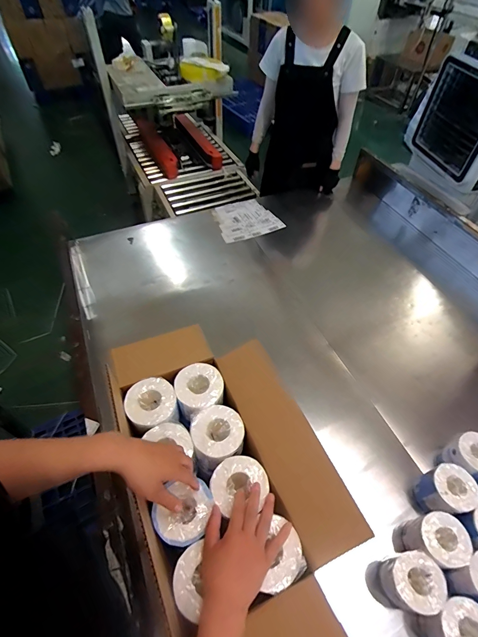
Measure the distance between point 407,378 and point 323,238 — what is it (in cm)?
109.9

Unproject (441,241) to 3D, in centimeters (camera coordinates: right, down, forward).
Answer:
(91.8, -34.8, 150.9)

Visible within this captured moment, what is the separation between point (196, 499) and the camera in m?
0.55

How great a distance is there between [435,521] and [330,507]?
0.877 ft

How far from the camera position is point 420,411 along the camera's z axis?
105.1cm

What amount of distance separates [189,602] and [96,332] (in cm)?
85.2

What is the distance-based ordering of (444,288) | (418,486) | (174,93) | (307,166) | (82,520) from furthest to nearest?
1. (174,93)
2. (307,166)
3. (444,288)
4. (418,486)
5. (82,520)

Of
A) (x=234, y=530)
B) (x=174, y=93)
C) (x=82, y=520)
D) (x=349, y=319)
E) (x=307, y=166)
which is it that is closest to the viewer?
(x=234, y=530)

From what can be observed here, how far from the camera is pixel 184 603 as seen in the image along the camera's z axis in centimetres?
46.6

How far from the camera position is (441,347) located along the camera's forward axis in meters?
1.21

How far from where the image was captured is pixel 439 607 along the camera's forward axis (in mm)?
634

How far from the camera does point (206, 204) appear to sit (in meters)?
2.19

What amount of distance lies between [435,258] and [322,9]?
117.3 cm

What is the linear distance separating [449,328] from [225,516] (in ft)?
3.75

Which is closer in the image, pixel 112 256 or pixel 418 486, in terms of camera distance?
pixel 418 486

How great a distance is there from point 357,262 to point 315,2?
1.14m

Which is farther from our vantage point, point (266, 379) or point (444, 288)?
point (444, 288)

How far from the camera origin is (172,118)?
2200 millimetres

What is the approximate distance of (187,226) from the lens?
1.54 m

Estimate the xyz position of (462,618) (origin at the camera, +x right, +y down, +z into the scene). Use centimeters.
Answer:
(41.9, 56.3, 62.5)

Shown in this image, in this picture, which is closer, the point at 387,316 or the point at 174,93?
the point at 387,316

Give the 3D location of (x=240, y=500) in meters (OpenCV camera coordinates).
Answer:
(0.003, 0.293, 0.537)

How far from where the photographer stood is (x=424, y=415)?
1.04m
